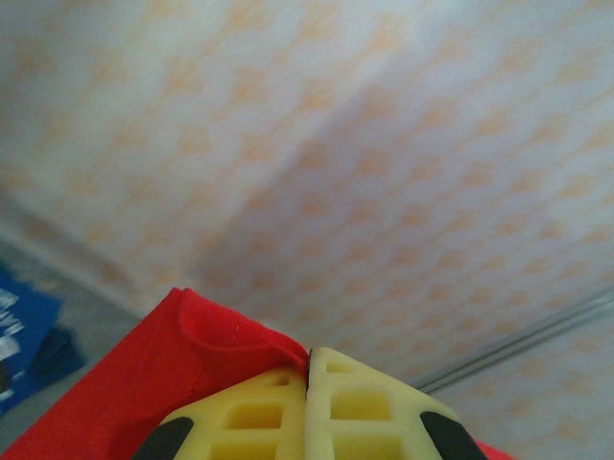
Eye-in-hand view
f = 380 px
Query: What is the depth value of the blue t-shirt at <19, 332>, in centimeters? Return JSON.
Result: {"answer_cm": 49.5}
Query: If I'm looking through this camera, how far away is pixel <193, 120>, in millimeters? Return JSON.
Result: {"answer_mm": 548}
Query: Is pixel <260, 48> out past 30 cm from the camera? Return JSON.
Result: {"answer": true}
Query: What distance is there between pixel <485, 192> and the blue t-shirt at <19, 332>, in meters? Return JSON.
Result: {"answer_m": 0.744}
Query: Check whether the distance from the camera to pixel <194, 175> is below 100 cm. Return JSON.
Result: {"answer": true}
